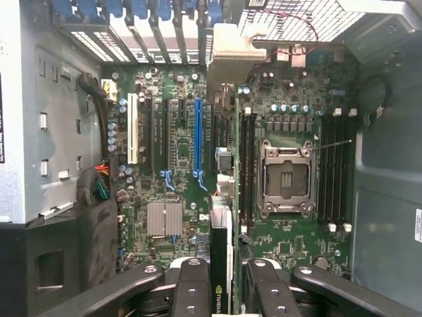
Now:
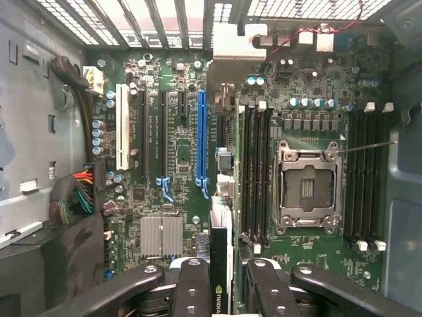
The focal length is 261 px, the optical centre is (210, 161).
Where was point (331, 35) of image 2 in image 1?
[302, 55]
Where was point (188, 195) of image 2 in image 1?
[187, 185]
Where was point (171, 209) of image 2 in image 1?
[173, 197]
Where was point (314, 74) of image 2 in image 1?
[291, 84]
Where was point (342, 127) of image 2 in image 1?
[315, 128]
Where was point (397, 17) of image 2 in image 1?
[353, 41]
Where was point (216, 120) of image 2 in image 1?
[210, 123]
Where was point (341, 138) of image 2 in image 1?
[315, 137]
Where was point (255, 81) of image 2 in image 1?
[242, 90]
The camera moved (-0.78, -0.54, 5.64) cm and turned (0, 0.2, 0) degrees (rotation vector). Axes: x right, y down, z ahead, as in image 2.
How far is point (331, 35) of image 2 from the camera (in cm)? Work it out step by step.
Same point in image 1: (302, 55)
Lens distortion: small
Without the rotation = (302, 55) rotated by (0, -0.2, 0) degrees = (301, 55)
Parallax in x = 301 − 331 = -30 px
Pixels from centre = 301 − 210 = 91 px
Depth = (focal length × move right − pixels from centre × move ahead) / parallax = (261 × (-0.78) − 91 × 5.64) / (-30) = (-203.58 − 513.24) / (-30) = -716.82 / (-30) = 23.9 cm
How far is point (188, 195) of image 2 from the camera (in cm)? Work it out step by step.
Same point in image 1: (187, 185)
Lens distortion: small
Without the rotation = (187, 185) rotated by (0, -0.2, 0) degrees = (186, 185)
Parallax in y = 185 − 195 = -10 px
Pixels from centre = 185 − 161 = 24 px
Depth = (focal length × move down − pixels from centre × move ahead) / parallax = (261 × (-0.54) − 24 × 5.64) / (-10) = (-140.94 − 135.36) / (-10) = -276.3 / (-10) = 27.6 cm
